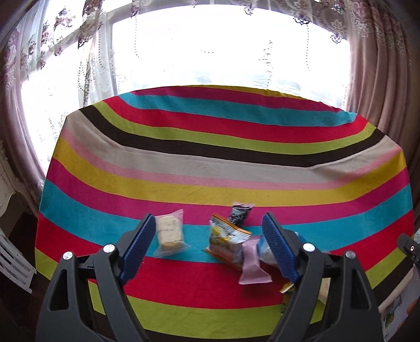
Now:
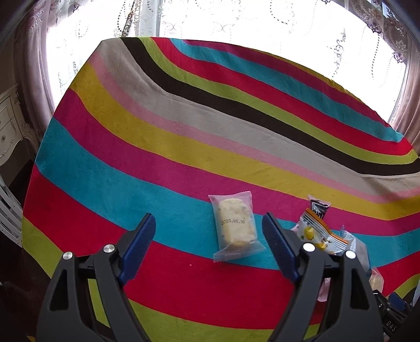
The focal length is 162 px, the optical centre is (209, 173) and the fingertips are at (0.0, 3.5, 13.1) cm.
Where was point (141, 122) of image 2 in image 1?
[106, 174]
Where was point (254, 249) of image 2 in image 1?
[180, 248]
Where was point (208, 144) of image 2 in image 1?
[153, 181]
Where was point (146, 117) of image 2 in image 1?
[109, 169]
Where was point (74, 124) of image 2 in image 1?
[62, 182]
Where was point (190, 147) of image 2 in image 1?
[140, 186]
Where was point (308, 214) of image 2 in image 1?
[214, 217]
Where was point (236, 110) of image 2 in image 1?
[174, 148]
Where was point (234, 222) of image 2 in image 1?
[165, 231]
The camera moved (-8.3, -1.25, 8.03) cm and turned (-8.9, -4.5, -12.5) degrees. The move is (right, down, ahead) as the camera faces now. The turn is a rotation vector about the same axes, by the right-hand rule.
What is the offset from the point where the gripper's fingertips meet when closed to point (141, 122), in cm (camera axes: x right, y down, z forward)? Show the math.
In image 1: (106, 174)
Lens distortion: too large to triangulate
Estimated depth: about 22.8 cm
Right of the camera: about -10.6 cm
Down from the camera: about -7.8 cm
Offset = (right, down, depth) - fingertips = (-10.6, -7.8, 22.8) - (0.0, 3.5, 13.1) = (-10.6, -11.3, 9.7) cm
Between the fingers? no
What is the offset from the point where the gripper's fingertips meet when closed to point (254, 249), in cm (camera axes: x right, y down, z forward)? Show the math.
In image 1: (180, 248)
Lens distortion: too large to triangulate
Estimated depth: about 14.1 cm
Right of the camera: about 4.4 cm
Down from the camera: about 7.4 cm
Offset = (right, down, depth) - fingertips = (4.4, 7.4, 14.1) - (0.0, 3.5, 13.1) = (4.4, 3.9, 1.0) cm
Between the fingers? no
